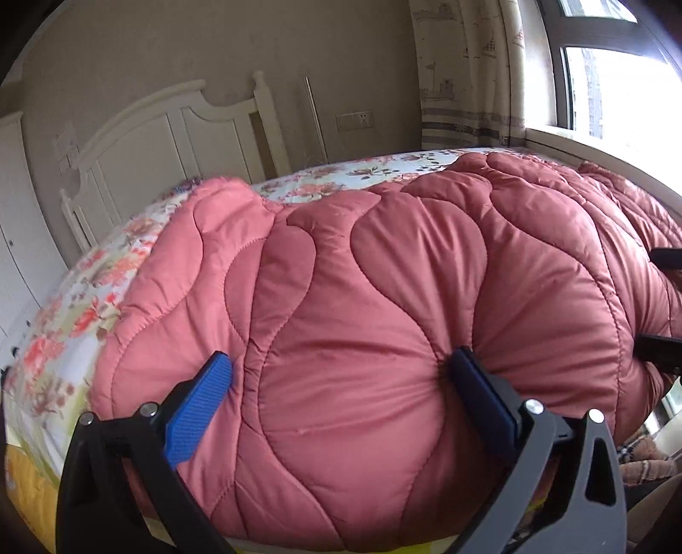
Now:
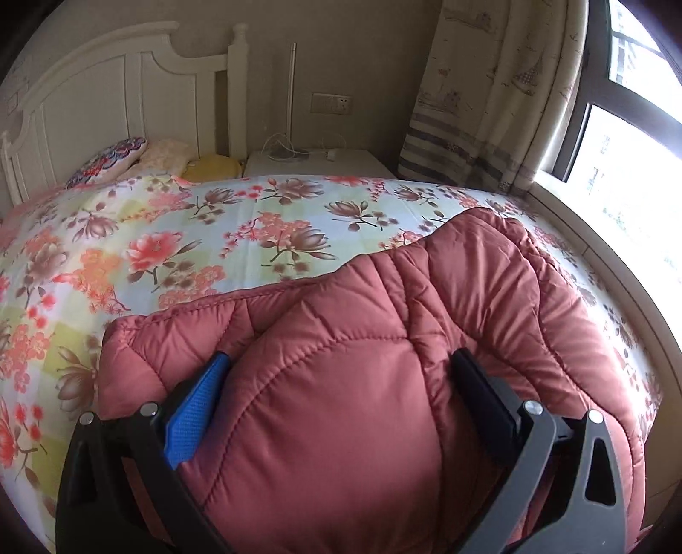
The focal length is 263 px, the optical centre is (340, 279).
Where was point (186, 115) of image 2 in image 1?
[234, 154]
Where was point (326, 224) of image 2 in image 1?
[347, 180]
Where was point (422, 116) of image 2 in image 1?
[428, 110]
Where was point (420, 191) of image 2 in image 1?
[422, 154]
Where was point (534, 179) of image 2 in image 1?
[526, 126]
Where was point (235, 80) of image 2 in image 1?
[268, 117]
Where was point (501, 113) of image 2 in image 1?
[484, 83]
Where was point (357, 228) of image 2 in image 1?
[367, 178]
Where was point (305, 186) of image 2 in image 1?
[332, 168]
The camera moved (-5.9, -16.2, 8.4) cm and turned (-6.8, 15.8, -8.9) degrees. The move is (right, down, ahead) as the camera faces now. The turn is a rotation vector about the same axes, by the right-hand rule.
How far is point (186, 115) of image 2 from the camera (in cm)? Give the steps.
Match in image 1: (234, 154)
Lens distortion: too large to triangulate
Estimated depth ≈ 74.4 cm
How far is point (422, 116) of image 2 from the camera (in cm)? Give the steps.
Match in image 1: (428, 110)
Lens distortion: too large to triangulate
Estimated depth ≈ 76.2 cm
